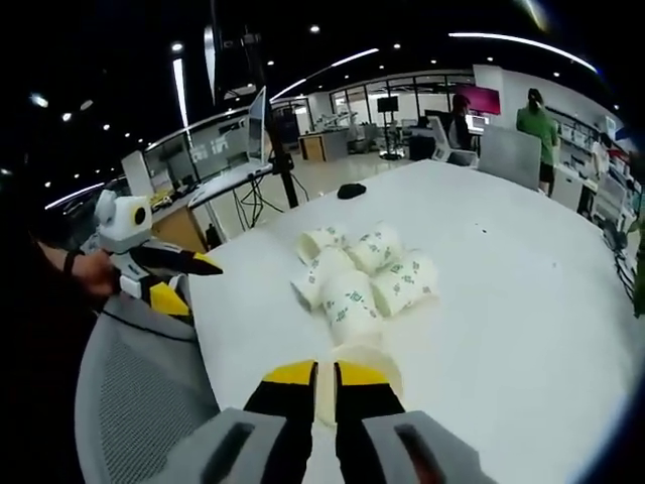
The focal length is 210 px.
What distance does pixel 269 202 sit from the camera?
293.3 centimetres

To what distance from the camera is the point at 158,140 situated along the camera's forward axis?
3.799 meters

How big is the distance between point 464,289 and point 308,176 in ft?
12.254

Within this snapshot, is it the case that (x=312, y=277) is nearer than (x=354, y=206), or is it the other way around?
(x=312, y=277)

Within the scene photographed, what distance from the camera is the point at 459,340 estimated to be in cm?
22.2

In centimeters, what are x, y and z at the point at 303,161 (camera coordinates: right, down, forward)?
(-51.3, -239.0, 498.6)

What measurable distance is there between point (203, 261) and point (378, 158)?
4565 millimetres

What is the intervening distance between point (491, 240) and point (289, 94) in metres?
6.444

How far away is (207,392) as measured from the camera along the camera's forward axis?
22.2 centimetres

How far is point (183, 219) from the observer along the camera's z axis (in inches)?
59.09

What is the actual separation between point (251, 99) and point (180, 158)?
2.540 metres

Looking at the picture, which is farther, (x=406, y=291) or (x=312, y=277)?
(x=312, y=277)

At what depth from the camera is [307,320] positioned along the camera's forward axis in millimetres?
304

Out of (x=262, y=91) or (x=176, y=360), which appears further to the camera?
(x=262, y=91)

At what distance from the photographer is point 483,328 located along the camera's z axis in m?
0.223

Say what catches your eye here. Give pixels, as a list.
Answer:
- table (524, 303)

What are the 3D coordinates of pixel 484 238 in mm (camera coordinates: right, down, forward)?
(355, -39, 372)

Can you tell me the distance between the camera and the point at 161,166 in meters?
4.213
